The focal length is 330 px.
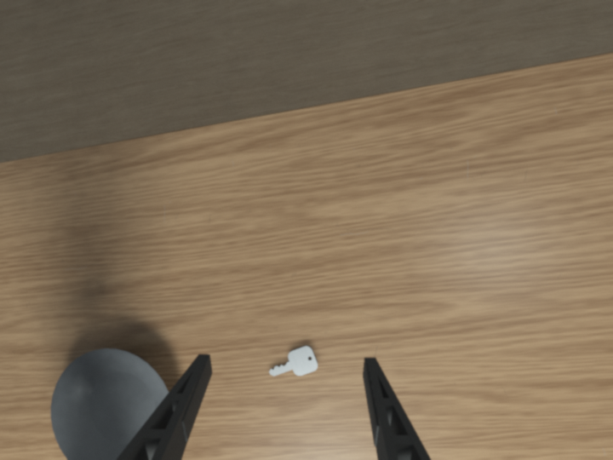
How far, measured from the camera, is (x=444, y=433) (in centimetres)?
31.6

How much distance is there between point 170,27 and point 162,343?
122.7 cm

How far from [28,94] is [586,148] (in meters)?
1.69

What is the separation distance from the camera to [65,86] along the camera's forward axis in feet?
4.07

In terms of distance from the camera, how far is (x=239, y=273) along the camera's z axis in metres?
0.34

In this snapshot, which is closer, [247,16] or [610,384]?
[610,384]

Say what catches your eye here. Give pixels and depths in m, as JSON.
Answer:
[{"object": "key", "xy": [298, 362], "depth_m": 0.331}, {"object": "plate", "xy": [103, 403], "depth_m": 0.360}]

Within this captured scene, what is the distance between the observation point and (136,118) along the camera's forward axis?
1200 millimetres

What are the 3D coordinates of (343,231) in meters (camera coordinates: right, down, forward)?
(0.037, 0.001, 0.329)

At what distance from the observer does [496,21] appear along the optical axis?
1.03 meters

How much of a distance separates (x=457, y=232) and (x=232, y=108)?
3.342ft

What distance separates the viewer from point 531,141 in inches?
12.04

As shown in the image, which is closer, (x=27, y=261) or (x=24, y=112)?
(x=27, y=261)

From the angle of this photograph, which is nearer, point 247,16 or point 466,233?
point 466,233

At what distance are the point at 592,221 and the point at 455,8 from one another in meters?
1.04

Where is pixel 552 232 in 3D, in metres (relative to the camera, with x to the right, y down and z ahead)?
(0.226, 0.002, 0.303)

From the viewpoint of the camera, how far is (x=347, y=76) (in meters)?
1.10

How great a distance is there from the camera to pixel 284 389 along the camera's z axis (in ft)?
1.10
